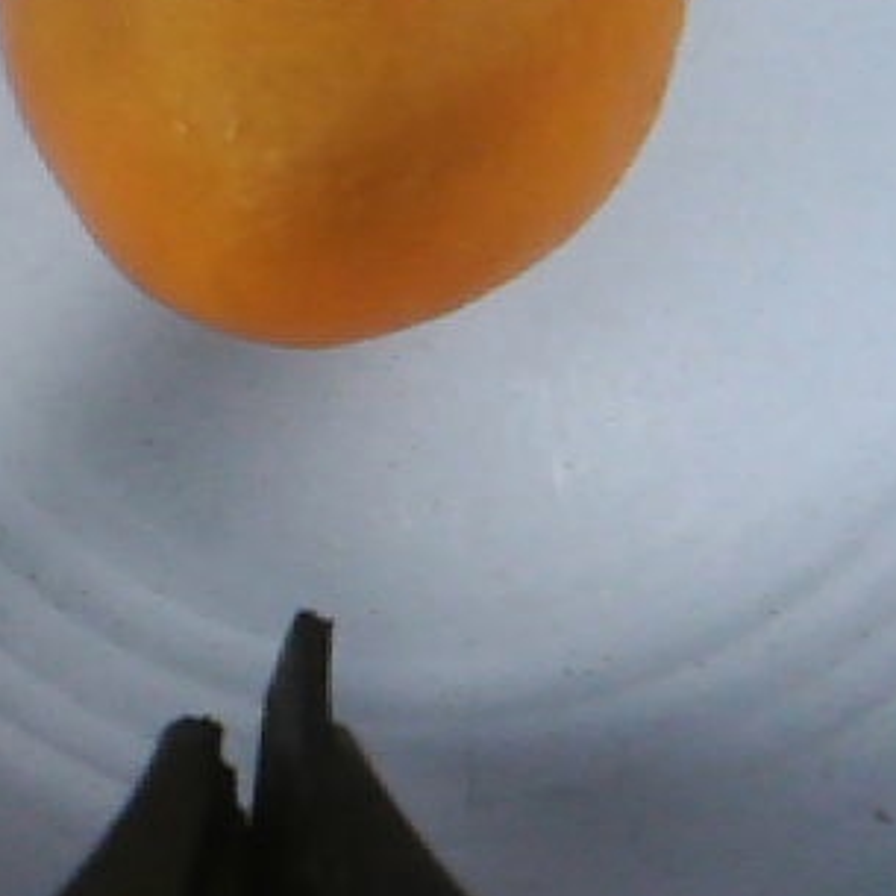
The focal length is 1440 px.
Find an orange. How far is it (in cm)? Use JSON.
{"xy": [324, 95], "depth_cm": 13.3}
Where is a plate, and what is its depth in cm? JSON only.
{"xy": [756, 559], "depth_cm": 18.9}
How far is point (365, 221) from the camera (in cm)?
14.0
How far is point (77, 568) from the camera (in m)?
0.195
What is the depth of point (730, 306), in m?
0.190
